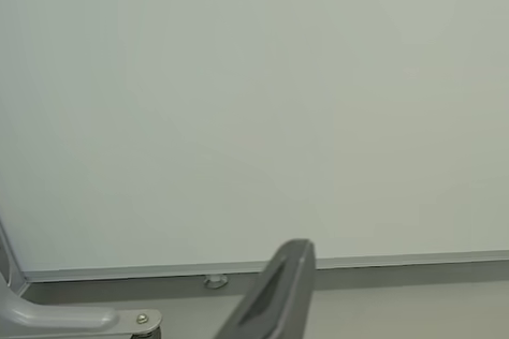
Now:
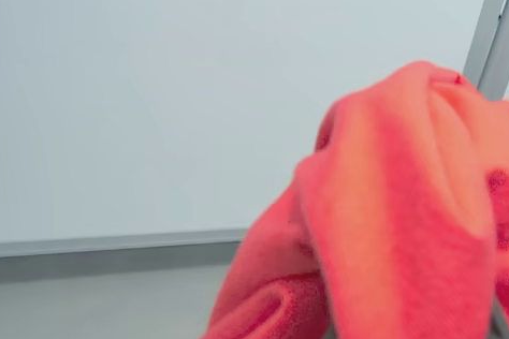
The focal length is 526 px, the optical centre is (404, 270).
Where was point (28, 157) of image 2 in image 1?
[315, 203]
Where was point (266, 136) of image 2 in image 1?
[478, 180]
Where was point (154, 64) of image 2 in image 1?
[400, 132]
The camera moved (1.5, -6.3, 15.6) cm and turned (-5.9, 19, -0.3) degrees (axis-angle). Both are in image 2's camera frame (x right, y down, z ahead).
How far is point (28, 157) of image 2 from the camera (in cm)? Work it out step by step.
Same point in image 1: (315, 203)
Lens distortion: too large to triangulate
Estimated depth: about 56.1 cm
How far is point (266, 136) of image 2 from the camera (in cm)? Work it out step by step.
Same point in image 1: (478, 180)
Lens distortion: small
Corrected for the turn = (478, 180) rotated by (5.9, -19, 0.3) degrees = (302, 121)
Disparity in x = 302 - 266 = 36 px
Pixels from centre = 302 - 404 = -102 px
Depth = (focal length * move right - pixels from centre * move ahead) / disparity = (526 * 1.5 - (-102) * 15.6) / 36 = (789 - (-1591.2)) / 36 = 2380.2 / 36 = 66.1 cm
